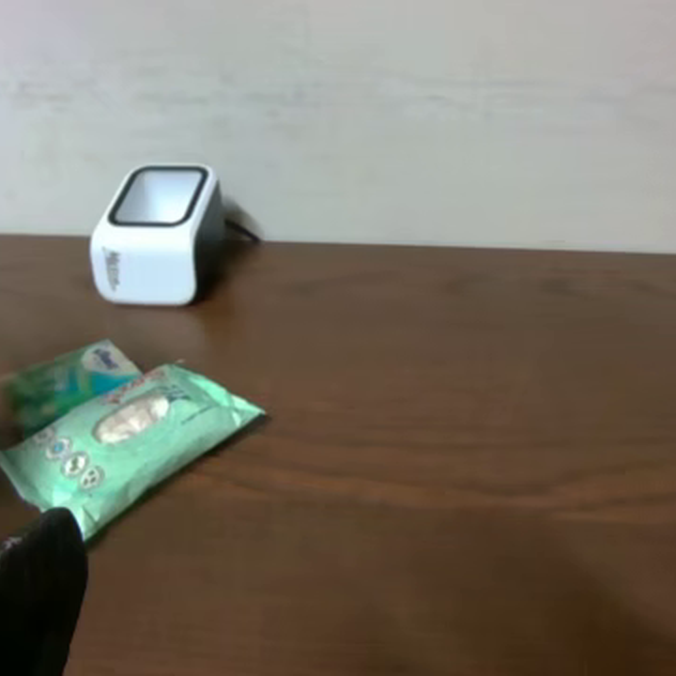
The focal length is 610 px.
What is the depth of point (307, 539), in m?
0.297
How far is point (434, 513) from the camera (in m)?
0.309
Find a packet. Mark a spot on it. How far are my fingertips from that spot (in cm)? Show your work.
Where the fingertips would meet: at (378, 559), depth ~ 9.5 cm
Packet: at (136, 432), depth ~ 32.7 cm
Ahead = object depth - fingertip depth = 32.7 - 9.5 = 23.2 cm
Right of the fingertips ~ -13.1 cm
Down from the fingertips ~ 1.7 cm
Straight-line distance = sqrt(ahead**2 + right**2 + down**2) = sqrt(23.2**2 + (-13.1)**2 + 1.7**2) = 26.7 cm
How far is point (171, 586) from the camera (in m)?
0.276
